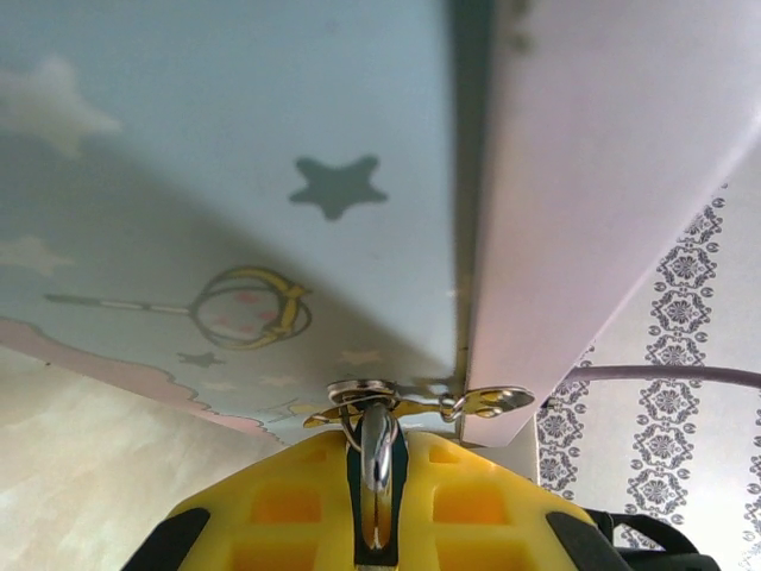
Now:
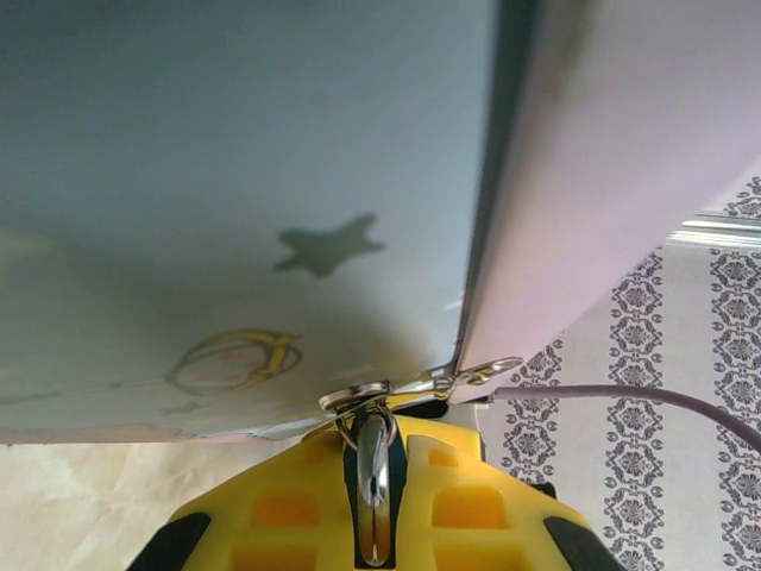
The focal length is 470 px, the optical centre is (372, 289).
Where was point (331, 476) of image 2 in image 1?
on the gripper
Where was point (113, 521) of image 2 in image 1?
[200, 447]
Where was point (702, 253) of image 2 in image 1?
out of view
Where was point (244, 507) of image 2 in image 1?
on the gripper
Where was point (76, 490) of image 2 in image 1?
[161, 433]
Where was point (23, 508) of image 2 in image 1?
[117, 463]
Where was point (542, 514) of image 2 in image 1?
on the gripper
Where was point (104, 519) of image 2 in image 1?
[191, 448]
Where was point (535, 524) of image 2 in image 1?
on the gripper
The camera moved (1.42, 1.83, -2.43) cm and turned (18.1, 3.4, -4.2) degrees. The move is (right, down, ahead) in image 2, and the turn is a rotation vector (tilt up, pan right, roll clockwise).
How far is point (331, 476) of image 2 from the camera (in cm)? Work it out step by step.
Match in image 1: it moves with the camera, so can't triangulate
Depth ≈ 7.4 cm
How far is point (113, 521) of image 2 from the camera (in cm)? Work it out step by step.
Match in image 1: (200, 447)
Lens distortion: small
Corrected for the turn = (200, 447) rotated by (-18.1, -3.4, 4.2) degrees = (113, 628)
Disparity in y = 628 - 521 = 107 px
Pixels from centre = 628 - 289 = 339 px
Depth = (focal length * move down - pixels from centre * move ahead) / disparity = (470 * 1.83 - 339 * (-2.43)) / 107 = (860.1 - (-823.77)) / 107 = 1683.87 / 107 = 15.7 cm
